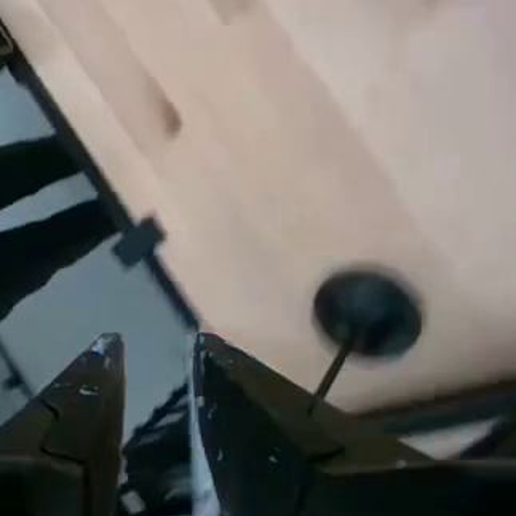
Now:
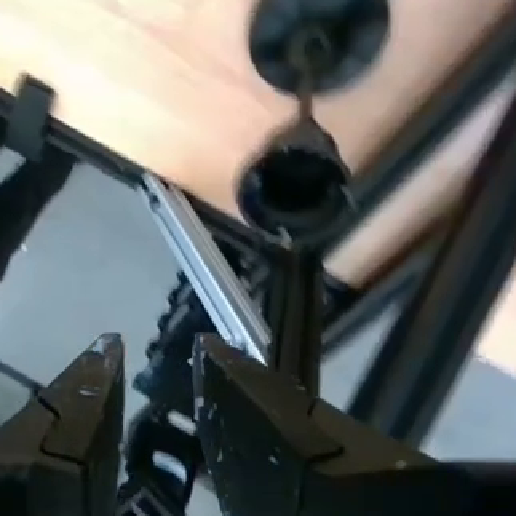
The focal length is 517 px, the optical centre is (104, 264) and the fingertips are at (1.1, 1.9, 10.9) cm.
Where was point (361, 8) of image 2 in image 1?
[392, 326]
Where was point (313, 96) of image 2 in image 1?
[351, 354]
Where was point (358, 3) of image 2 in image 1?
[389, 323]
